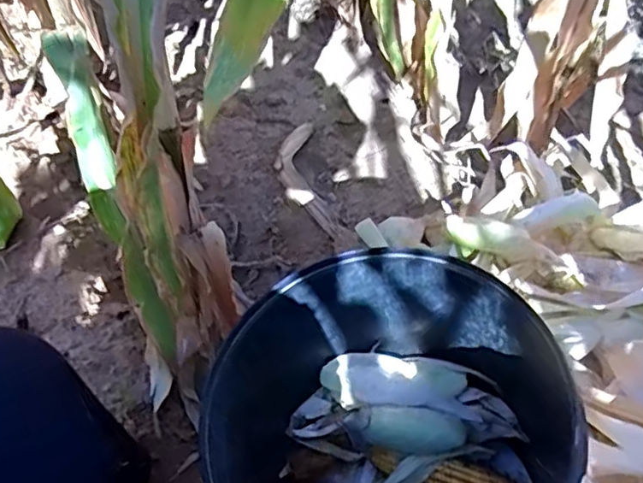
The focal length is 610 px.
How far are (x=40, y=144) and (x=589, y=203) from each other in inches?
41.37

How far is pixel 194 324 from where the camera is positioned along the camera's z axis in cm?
82.7

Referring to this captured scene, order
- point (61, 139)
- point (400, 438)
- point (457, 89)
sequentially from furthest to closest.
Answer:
point (457, 89) → point (61, 139) → point (400, 438)

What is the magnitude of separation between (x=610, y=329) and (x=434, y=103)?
64.7cm

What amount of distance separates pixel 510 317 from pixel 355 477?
0.954ft

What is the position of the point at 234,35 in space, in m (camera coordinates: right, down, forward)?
(-0.094, -0.224, 0.663)

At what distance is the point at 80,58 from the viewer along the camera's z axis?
0.719 metres

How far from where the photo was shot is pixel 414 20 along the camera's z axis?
137.4 centimetres

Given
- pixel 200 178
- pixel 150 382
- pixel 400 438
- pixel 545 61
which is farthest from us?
pixel 200 178

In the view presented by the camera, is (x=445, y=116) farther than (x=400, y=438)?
Yes

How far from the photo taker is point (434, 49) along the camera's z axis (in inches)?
47.49

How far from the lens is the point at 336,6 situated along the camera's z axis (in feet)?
5.345

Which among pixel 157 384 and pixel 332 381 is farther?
pixel 157 384

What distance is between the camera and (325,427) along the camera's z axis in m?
0.705

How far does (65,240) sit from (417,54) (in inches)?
33.61

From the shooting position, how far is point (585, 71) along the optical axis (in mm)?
1182

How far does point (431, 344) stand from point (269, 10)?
418 mm

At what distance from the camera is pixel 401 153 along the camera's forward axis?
128.8cm

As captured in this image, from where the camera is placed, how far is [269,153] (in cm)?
120.8

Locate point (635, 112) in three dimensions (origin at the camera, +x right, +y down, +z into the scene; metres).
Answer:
(0.732, -0.301, 1.422)

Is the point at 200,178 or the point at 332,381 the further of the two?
the point at 200,178

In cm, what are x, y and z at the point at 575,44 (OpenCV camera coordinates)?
(41.3, -32.2, 99.4)

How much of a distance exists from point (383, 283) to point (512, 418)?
0.226 metres
